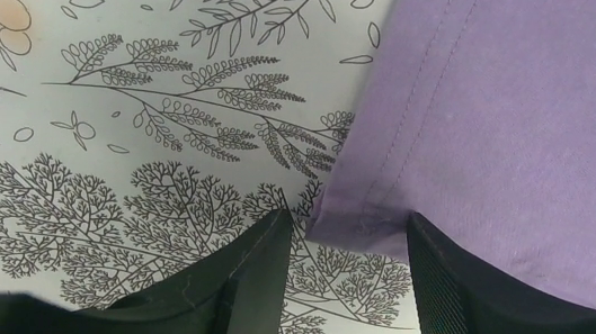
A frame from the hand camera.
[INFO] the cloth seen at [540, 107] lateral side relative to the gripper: right
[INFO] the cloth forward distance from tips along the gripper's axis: 17 mm
